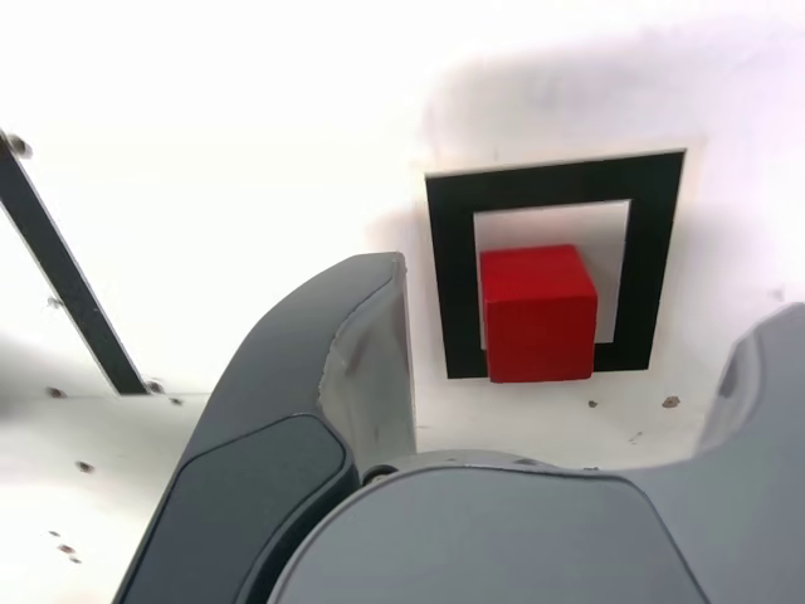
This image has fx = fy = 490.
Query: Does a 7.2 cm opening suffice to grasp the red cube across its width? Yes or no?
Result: yes
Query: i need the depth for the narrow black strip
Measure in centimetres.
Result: 24.0 cm
